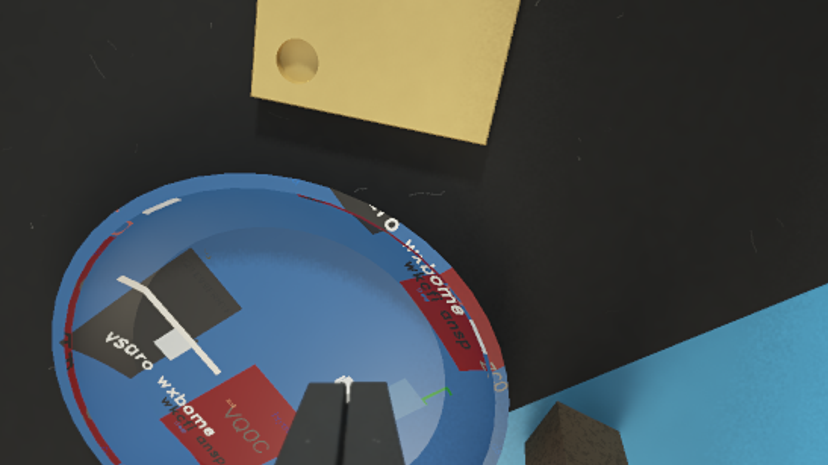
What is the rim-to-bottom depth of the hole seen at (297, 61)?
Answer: 0.2 inches.
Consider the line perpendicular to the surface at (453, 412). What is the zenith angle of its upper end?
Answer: 34 degrees.
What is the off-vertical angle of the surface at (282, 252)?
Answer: 90 degrees.
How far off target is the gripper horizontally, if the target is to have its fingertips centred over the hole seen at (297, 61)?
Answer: 2.3 inches.
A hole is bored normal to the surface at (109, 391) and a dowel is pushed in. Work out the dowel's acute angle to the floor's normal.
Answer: 37 degrees.
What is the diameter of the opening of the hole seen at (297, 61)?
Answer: 0.5 inches.
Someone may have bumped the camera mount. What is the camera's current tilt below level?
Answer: 68 degrees.
